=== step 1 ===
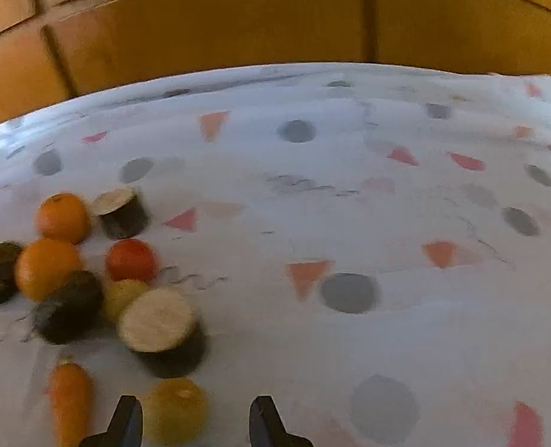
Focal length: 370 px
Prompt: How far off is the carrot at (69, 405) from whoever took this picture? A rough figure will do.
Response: around 12 centimeters

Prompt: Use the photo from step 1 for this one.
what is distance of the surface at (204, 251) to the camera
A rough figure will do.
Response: around 21 centimeters

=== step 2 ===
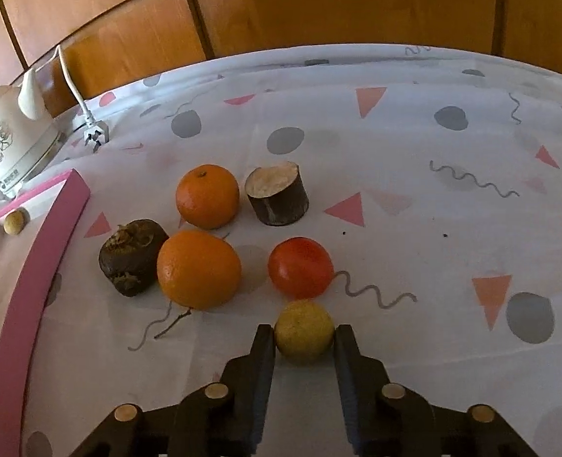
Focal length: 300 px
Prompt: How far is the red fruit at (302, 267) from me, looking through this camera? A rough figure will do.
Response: around 13 centimeters

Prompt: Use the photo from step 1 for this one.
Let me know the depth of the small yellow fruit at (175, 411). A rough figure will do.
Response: around 12 centimeters

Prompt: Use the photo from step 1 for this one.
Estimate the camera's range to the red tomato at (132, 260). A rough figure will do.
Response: around 18 centimeters

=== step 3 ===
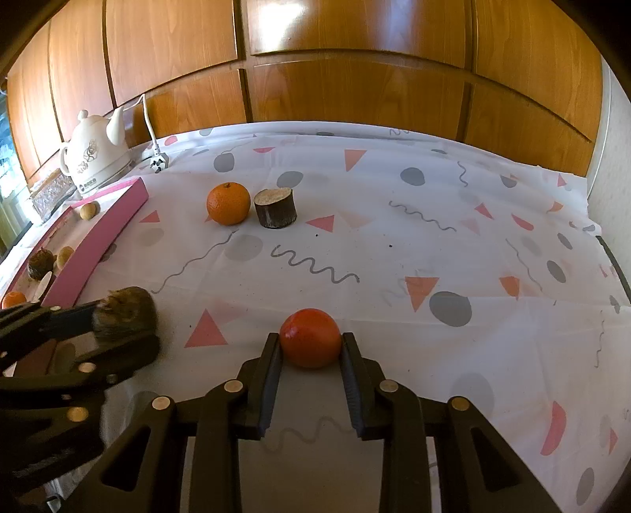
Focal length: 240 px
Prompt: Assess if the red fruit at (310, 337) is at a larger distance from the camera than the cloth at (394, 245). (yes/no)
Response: no

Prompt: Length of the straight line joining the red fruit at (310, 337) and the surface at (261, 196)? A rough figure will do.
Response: around 14 centimeters

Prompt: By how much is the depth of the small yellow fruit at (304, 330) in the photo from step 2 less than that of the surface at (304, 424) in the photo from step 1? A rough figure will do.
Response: 2 centimeters

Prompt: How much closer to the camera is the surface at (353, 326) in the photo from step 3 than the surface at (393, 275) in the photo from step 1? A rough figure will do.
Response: 6 centimeters

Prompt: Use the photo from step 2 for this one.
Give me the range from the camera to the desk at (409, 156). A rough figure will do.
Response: around 19 centimeters

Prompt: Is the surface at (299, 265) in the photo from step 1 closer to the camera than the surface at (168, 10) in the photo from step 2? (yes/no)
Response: yes

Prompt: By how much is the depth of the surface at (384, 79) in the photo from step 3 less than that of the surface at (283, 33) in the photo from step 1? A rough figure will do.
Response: 12 centimeters

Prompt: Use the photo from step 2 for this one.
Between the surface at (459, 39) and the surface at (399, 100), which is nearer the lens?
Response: the surface at (399, 100)

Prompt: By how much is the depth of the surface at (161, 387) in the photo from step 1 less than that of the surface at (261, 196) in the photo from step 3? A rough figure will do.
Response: 7 centimeters

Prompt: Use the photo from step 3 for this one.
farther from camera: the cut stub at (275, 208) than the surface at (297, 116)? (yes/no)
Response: no

